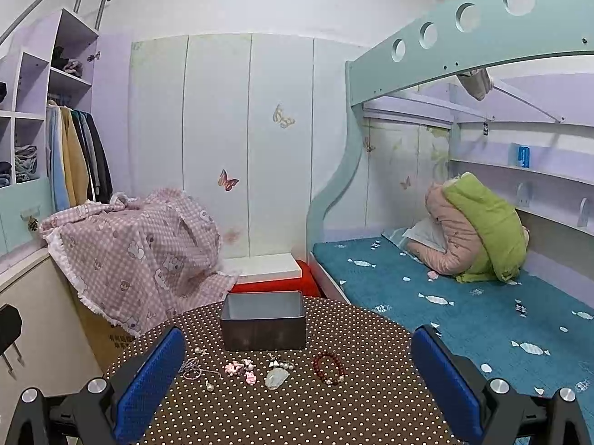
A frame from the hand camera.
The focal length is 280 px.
(1) Would the gripper, opening to 300 millimeters, be wide enough for the box seen at (263, 321)? Reply YES or NO.
Solution: YES
(2) Imagine sliding the box seen at (263, 321) to where the jewelry seen at (250, 377) is: how far left/right, up/down and forward/back does it go, by the camera's axes?
Solution: left: 16 millimeters, down: 80 millimeters, back: 50 millimeters
